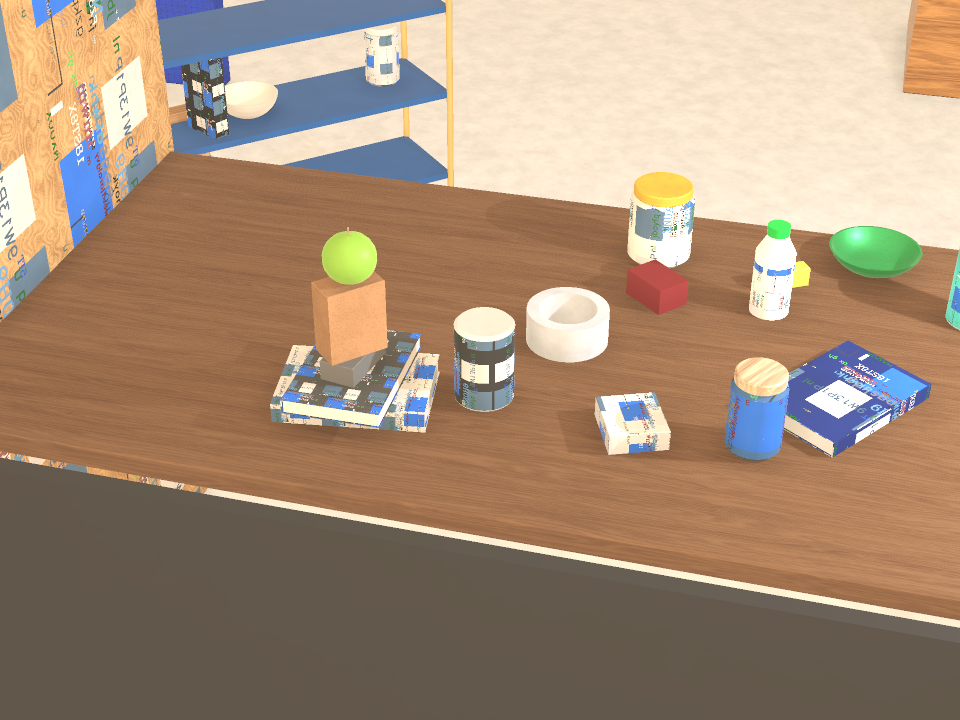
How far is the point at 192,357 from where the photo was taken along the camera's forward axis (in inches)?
75.26

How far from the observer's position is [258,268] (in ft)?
6.887

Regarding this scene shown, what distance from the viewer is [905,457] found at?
1.740 metres

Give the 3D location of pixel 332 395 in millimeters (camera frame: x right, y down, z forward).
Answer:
(-175, 42, 1760)

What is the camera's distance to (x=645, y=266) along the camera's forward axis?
203.1 cm

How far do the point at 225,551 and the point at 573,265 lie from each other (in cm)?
79.0

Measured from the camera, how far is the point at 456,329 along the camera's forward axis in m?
1.770

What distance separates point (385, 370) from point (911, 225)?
2.186 m

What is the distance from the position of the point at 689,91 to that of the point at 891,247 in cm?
224.1

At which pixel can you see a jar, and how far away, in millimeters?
(757, 409), 1686 millimeters

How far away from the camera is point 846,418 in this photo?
1768 millimetres

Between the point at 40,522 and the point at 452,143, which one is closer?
the point at 40,522

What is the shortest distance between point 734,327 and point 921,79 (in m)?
2.560

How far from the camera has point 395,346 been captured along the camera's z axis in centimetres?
184.8

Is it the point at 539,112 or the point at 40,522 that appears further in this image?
the point at 539,112

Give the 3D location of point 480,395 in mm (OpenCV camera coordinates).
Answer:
(1, 43, 1795)

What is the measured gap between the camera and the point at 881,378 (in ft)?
6.028

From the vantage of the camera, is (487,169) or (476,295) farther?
(487,169)
